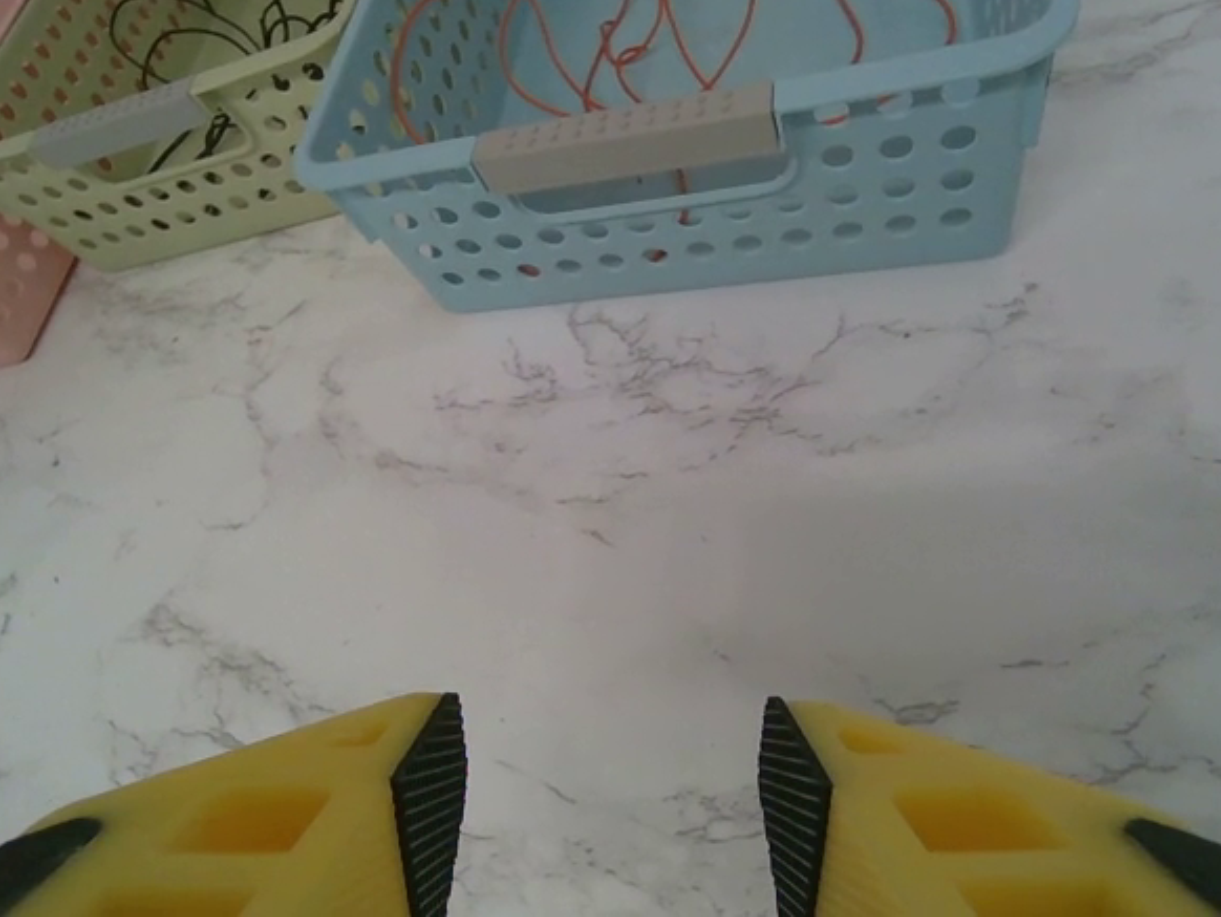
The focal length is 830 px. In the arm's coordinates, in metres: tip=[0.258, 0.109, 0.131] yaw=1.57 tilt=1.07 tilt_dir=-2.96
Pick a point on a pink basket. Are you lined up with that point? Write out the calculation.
Pink basket: at (1, 271)
Where the gripper would land, going straight down: (788, 853)
Gap right in the image ≈ -0.326 m
Gap up in the image ≈ 0.246 m
Image right, in the arm's axes = (cos(yaw), sin(yaw)) = (cos(1.57), sin(1.57)) = (0.001, 1.000)
Image up, in the arm's axes = (-sin(yaw), cos(yaw)) = (-1.000, 0.001)
Move = gap right × image right + gap up × image up = -0.326 × (0.001, 1.000) + 0.246 × (-1.000, 0.001) = (-0.246, -0.326) m
Target = tip + move = (0.258, 0.109) + (-0.246, -0.326) = (0.012, -0.217) m
Length of the move = √((-0.246)² + (-0.326)²) = 0.408 m
Lined up (within 0.02 m)? 0.408 ≥ 0.02, so no
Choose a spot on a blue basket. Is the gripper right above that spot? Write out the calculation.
Blue basket: at (905, 183)
Where the gripper would land, going straight down: (788, 853)
Gap right in the image ≈ 0.057 m
Gap up in the image ≈ 0.151 m
Image right, in the arm's axes = (cos(yaw), sin(yaw)) = (cos(1.57), sin(1.57)) = (0.001, 1.000)
Image up, in the arm's axes = (-sin(yaw), cos(yaw)) = (-1.000, 0.001)
Move = gap right × image right + gap up × image up = 0.057 × (0.001, 1.000) + 0.151 × (-1.000, 0.001) = (-0.151, 0.057) m
Target = tip + move = (0.258, 0.109) + (-0.151, 0.057) = (0.107, 0.166) m
Length of the move = √((-0.151)² + 0.057²) = 0.161 m
Lined up (within 0.02 m)? 0.161 ≥ 0.02, so no
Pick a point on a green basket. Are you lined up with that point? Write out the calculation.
Green basket: at (55, 139)
Where the gripper would land, going straight down: (788, 853)
Gap right in the image ≈ -0.234 m
Gap up in the image ≈ 0.241 m
Image right, in the arm's axes = (cos(yaw), sin(yaw)) = (cos(1.57), sin(1.57)) = (0.001, 1.000)
Image up, in the arm's axes = (-sin(yaw), cos(yaw)) = (-1.000, 0.001)
Move = gap right × image right + gap up × image up = -0.234 × (0.001, 1.000) + 0.241 × (-1.000, 0.001) = (-0.241, -0.234) m
Target = tip + move = (0.258, 0.109) + (-0.241, -0.234) = (0.017, -0.125) m
Length of the move = √((-0.241)² + (-0.234)²) = 0.336 m
Lined up (within 0.02 m)? 0.336 ≥ 0.02, so no
